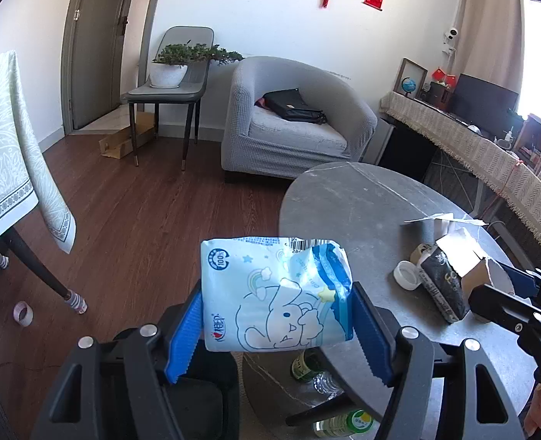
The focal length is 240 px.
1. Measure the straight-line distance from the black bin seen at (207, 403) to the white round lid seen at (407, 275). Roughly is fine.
About 0.55 metres, straight-line.
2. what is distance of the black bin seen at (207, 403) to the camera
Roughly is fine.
Looks like 0.44 metres.
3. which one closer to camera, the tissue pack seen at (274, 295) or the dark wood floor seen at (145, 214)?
The nearer one is the tissue pack.
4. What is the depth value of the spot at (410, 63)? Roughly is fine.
Its depth is about 1.23 metres.
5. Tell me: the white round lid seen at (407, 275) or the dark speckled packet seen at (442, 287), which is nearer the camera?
Going with the dark speckled packet.
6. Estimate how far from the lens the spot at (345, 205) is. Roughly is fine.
Looks like 0.28 metres.
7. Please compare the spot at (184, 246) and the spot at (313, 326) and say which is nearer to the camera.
The spot at (313, 326) is in front.
